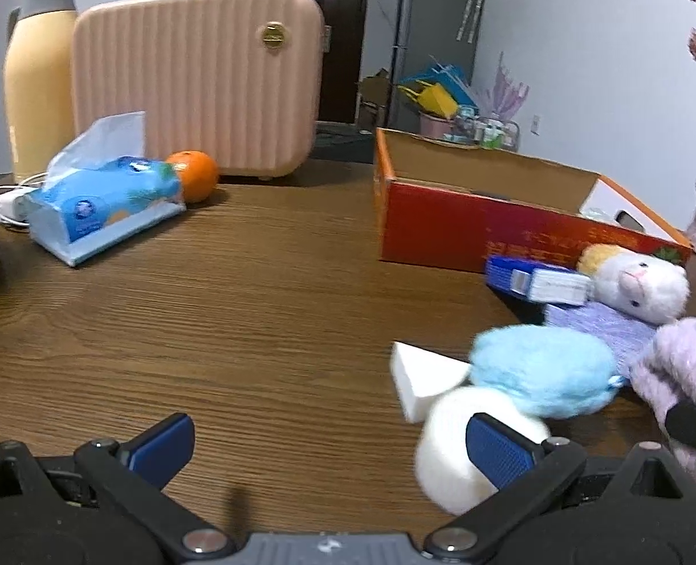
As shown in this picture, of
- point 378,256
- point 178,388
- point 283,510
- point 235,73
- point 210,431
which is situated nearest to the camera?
point 283,510

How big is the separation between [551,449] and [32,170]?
64.9 centimetres

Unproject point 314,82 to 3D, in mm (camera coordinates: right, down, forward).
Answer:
(-36, -227, 444)

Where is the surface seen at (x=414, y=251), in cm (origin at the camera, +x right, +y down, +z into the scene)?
(5.5, -2.6, 35.1)

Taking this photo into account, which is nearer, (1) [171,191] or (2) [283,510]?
(2) [283,510]

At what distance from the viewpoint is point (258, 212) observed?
423 mm

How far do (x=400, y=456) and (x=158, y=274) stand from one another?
22.8cm

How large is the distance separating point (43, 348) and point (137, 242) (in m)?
0.148

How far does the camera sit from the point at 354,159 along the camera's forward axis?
125.6 cm

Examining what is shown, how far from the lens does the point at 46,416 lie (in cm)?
18.0

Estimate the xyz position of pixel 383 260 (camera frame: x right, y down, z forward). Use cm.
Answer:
(3.0, -1.9, 35.7)

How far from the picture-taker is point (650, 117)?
0.943 metres

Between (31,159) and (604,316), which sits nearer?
(604,316)

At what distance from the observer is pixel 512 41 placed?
1.978 metres

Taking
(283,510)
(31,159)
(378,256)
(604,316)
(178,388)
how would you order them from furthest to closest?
(31,159)
(378,256)
(604,316)
(178,388)
(283,510)

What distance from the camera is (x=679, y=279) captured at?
231 mm

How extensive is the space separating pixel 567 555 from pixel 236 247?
1.117 ft

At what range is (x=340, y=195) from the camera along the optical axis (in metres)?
0.487

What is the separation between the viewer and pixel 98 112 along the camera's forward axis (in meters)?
0.423

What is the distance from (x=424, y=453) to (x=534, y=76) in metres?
2.066

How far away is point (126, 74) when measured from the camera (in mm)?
404

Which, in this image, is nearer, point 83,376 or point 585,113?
point 83,376

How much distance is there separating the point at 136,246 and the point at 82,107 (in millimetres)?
241
